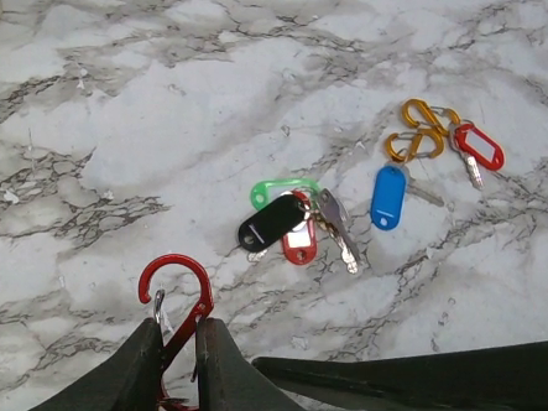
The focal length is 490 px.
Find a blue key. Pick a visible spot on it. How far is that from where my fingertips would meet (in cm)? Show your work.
Where the fingertips would meet: at (180, 329), depth ~ 14.9 cm
Blue key: at (387, 197), depth ~ 33.8 cm
Forward = object depth - fingertip depth = 33.8 - 14.9 = 18.9 cm
Right of the fingertips ~ 13.6 cm
Down from the fingertips ~ -6.8 cm
Straight-line distance = sqrt(forward**2 + right**2 + down**2) = sqrt(18.9**2 + 13.6**2 + (-6.8)**2) = 24.3 cm
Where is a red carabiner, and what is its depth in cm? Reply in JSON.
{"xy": [175, 297], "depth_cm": 28.8}
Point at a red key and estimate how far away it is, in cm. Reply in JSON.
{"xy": [301, 248], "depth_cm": 31.3}
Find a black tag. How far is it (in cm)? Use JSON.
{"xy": [271, 227], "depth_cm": 30.5}
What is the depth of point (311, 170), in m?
0.332
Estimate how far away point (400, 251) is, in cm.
33.4
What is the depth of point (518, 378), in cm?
14.1
